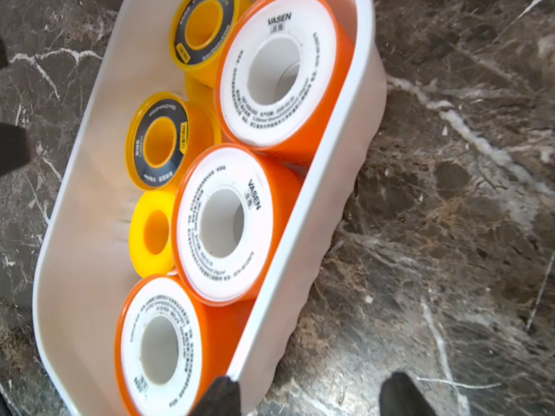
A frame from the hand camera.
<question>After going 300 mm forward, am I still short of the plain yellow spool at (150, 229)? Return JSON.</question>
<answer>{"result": false}</answer>
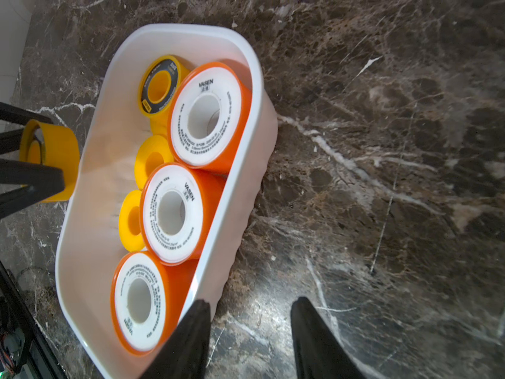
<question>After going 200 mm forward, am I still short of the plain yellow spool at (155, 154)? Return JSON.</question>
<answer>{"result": false}</answer>
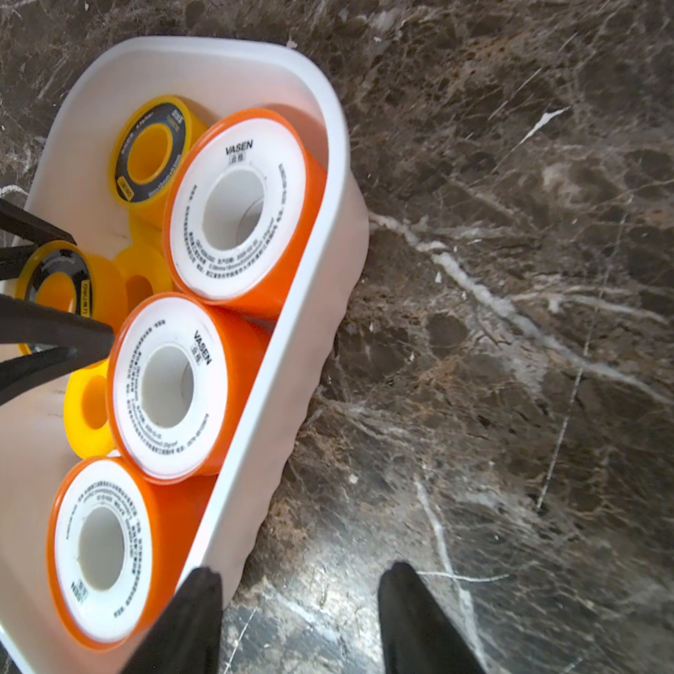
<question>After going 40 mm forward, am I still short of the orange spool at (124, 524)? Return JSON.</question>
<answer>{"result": true}</answer>
